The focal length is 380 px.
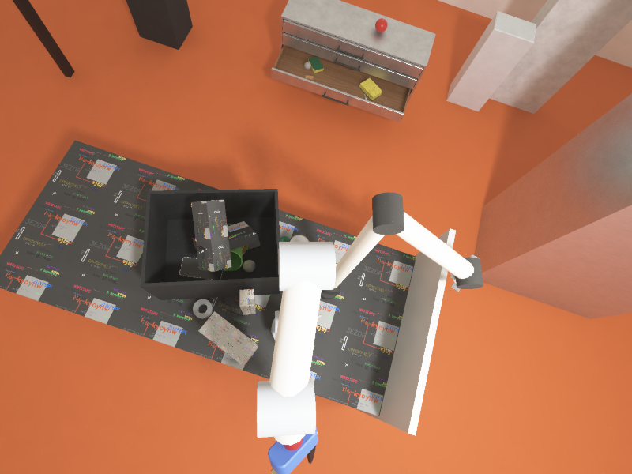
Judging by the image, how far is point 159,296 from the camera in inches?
48.41

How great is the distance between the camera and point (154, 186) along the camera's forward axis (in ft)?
4.646

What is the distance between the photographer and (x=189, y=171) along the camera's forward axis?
83.39 inches

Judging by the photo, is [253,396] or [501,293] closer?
[253,396]

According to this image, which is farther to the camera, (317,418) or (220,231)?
(317,418)

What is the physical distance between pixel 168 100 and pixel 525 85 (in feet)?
7.133

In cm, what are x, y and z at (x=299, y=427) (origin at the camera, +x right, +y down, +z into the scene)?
(-2.9, 32.2, 64.5)

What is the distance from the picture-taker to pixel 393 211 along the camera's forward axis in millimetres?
676

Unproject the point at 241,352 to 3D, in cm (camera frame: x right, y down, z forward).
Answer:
(-20.9, 32.4, 106.9)

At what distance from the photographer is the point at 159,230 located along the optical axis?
4.127 ft

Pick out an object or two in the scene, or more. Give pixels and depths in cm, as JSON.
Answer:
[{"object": "box", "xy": [247, 302], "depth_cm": 113.5}, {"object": "phone", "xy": [193, 272], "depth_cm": 131.9}]

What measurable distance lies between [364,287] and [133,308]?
0.793 meters

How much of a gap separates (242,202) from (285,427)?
0.803 meters

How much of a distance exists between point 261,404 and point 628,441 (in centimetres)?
222.3

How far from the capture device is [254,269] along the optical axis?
4.447 ft

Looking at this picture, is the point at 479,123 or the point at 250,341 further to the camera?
the point at 479,123

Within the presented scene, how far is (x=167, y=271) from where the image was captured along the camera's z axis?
1318 mm

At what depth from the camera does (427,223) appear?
2186 millimetres
